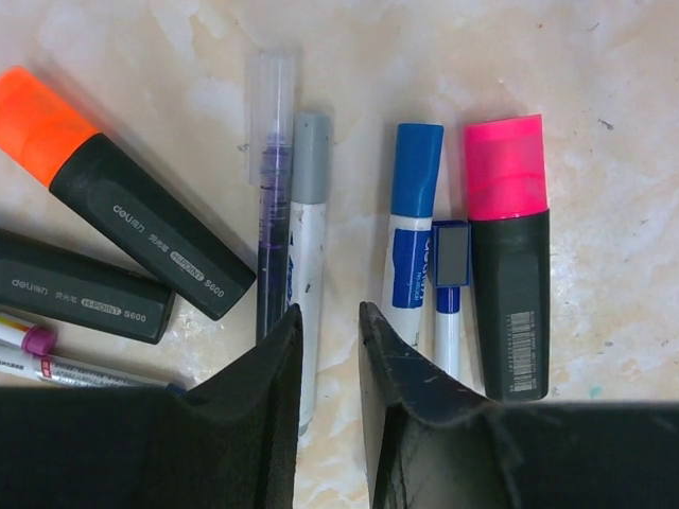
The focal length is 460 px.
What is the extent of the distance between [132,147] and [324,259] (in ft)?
0.264

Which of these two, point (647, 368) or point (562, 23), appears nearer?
point (562, 23)

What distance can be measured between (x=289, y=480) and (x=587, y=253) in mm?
134

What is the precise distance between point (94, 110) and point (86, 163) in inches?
0.94

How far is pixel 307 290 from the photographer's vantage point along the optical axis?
167mm

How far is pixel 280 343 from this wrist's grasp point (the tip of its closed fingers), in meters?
0.043

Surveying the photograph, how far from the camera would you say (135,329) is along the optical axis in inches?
6.55

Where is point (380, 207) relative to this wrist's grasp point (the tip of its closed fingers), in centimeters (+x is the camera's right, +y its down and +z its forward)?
(1.7, -3.7, 2.0)

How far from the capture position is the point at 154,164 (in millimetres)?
165

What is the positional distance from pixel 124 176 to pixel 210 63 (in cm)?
4.9

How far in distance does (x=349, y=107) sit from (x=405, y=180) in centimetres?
3.3

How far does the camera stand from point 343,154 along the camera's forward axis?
6.49 inches

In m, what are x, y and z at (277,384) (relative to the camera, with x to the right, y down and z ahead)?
(-0.013, 0.026, 0.092)

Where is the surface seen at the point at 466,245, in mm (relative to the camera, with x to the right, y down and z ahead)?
(44, -3, 161)

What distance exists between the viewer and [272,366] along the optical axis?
0.307 feet

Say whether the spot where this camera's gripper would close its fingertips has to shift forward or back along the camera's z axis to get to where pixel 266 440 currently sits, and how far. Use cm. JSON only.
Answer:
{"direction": "back", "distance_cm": 7.1}

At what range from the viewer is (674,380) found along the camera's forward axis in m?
0.186

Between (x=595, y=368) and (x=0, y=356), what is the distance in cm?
23.2

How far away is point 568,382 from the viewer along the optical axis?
18.6cm

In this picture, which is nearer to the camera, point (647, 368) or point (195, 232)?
point (195, 232)

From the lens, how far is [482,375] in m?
0.184

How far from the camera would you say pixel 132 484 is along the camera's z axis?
33 millimetres

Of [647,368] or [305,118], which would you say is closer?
[305,118]

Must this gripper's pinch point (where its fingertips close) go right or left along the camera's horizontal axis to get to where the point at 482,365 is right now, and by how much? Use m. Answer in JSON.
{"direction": "right", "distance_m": 0.057}

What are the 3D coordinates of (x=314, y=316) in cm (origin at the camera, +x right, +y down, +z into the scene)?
(-1.0, 2.3, 17.4)
